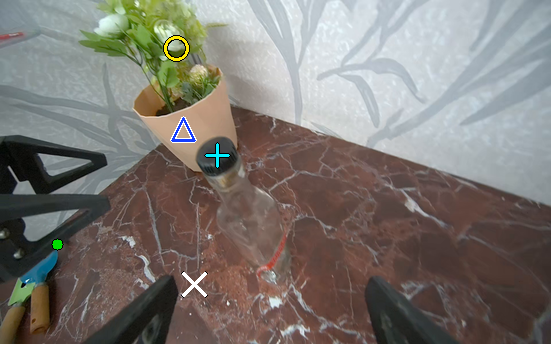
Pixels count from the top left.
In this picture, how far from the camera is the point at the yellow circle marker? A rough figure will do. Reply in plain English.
The camera sees the point at the yellow circle marker at a depth of 349 millimetres.

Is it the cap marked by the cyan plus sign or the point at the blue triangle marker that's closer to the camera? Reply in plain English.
When the cap marked by the cyan plus sign and the point at the blue triangle marker are compared by distance to the camera, the closer is the cap marked by the cyan plus sign.

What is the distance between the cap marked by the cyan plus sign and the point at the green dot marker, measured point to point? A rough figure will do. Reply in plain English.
The cap marked by the cyan plus sign and the point at the green dot marker are 170 millimetres apart.

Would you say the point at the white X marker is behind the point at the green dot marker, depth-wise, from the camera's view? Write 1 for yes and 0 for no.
1

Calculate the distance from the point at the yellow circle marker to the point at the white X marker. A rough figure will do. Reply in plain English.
The distance separating the point at the yellow circle marker and the point at the white X marker is roughly 398 millimetres.

